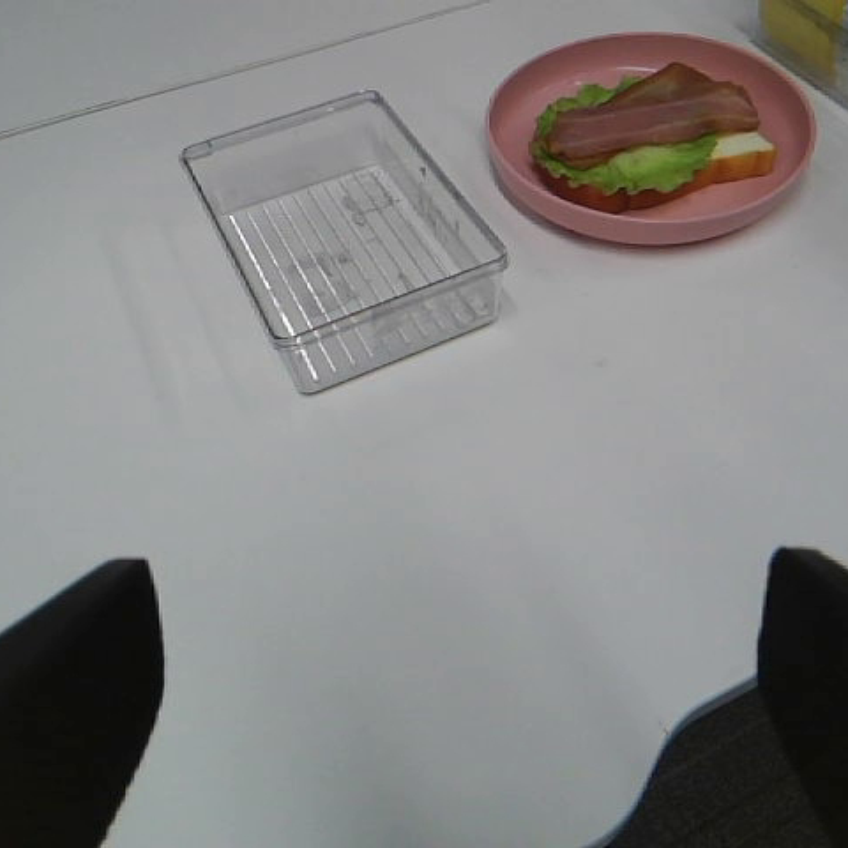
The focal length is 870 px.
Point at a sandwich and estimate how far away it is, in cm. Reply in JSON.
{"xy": [643, 142], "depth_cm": 54.6}
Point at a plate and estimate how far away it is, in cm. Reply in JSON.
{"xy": [726, 207], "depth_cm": 54.2}
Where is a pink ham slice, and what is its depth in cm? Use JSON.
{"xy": [675, 105], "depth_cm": 55.9}
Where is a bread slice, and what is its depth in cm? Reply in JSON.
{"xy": [741, 154], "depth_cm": 54.6}
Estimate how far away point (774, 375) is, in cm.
46.1
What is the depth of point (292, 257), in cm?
54.2
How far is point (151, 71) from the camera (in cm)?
69.2
